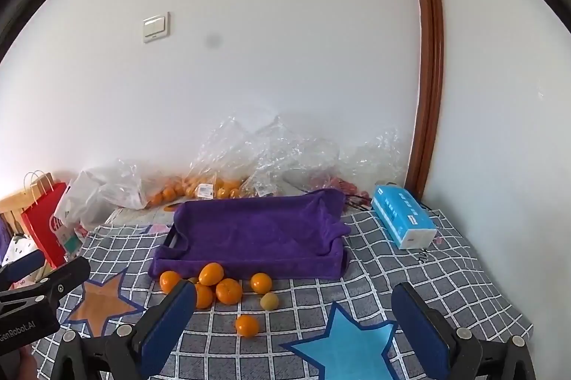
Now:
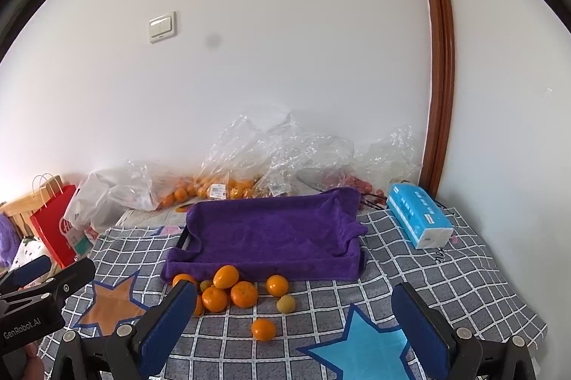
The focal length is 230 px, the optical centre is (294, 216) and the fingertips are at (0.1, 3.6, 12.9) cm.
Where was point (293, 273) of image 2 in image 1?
[277, 271]
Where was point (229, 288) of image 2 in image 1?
[215, 285]
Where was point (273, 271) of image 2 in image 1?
[258, 269]
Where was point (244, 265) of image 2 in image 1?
[230, 263]
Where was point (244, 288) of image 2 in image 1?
[229, 285]
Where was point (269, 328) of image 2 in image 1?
[253, 325]
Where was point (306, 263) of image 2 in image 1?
[290, 262]
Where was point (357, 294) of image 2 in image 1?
[340, 293]
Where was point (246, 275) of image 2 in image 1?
[231, 273]
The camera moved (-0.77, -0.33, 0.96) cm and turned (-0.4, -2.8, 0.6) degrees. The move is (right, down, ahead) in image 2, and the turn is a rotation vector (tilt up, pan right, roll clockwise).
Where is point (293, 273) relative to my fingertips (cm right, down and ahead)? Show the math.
Same point in image 1: (277, 271)
Lens distortion: small
Corrected for the turn = (277, 271) rotated by (0.4, 2.8, -0.6) degrees = (289, 269)
Disparity in x = 289 - 293 = -4 px, too small to triangulate
Estimated depth ≈ 35.8 cm
Right of the camera = (x - centre x) * depth / focal length = (293 - 294) * 35.8 / 230 = -0.2 cm
Down from the camera = (y - centre y) * depth / focal length = (273 - 216) * 35.8 / 230 = 8.9 cm
From the fingertips = (right, down, depth) - fingertips = (-0.2, 8.9, 35.8) - (0.1, 3.6, 12.9) = (-0.3, 5.3, 22.9) cm
Between the fingers? no
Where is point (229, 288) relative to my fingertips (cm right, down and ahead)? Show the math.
Same point in image 1: (215, 285)
Lens distortion: small
Corrected for the turn = (215, 285) rotated by (0.4, 2.8, -0.6) degrees = (228, 283)
Disparity in y = 283 - 288 = -5 px, too small to triangulate
Estimated depth ≈ 32.7 cm
Right of the camera ≈ -9.8 cm
Down from the camera ≈ 10.8 cm
From the fingertips = (right, down, depth) - fingertips = (-9.8, 10.8, 32.7) - (0.1, 3.6, 12.9) = (-9.9, 7.2, 19.8) cm
Between the fingers? no
